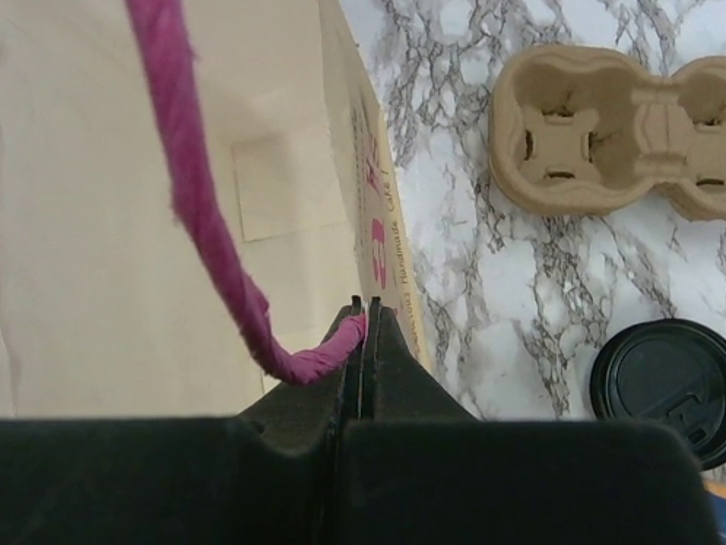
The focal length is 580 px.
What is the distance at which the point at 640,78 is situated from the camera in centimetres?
35.1

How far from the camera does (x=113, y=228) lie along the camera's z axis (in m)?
0.226

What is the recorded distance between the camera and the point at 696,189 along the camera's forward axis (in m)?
0.342

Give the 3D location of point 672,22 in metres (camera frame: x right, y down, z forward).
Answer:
(0.240, -0.193, 0.420)

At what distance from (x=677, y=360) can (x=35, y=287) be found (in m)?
0.356

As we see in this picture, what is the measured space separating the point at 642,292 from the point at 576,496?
0.412 meters

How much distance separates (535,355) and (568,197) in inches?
4.55

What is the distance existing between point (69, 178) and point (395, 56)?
0.278 m

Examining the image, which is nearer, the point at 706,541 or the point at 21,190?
the point at 706,541

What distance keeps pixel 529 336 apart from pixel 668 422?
0.330 feet

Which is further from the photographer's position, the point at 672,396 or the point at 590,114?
the point at 590,114

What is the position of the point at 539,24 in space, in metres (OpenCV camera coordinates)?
(0.135, -0.189, 0.421)

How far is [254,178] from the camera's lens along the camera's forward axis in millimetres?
288

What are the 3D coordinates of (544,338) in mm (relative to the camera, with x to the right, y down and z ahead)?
(126, 46, 396)

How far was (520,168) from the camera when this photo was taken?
0.381m

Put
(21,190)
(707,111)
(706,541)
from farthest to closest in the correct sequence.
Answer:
(707,111) > (21,190) > (706,541)

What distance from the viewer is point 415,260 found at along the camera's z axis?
0.402 metres

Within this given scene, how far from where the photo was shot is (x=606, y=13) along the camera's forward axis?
1.382 feet

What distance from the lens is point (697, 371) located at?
35.8 centimetres

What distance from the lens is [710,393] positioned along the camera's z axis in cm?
35.6

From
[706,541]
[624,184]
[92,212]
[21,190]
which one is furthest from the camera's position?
[624,184]

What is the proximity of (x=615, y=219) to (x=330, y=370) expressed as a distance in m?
0.361

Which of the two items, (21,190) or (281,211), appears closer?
(21,190)
